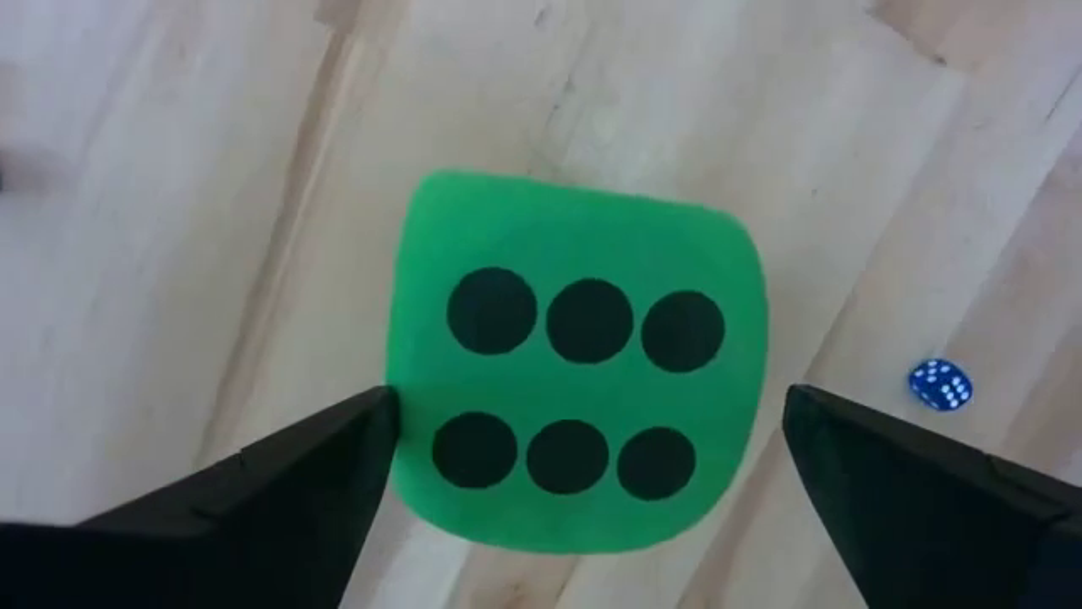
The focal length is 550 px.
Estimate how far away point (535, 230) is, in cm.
9.4
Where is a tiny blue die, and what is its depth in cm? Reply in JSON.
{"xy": [940, 383], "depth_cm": 19.7}
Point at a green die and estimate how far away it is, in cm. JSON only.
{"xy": [577, 347], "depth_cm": 9.8}
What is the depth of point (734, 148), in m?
0.177
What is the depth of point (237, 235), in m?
0.166
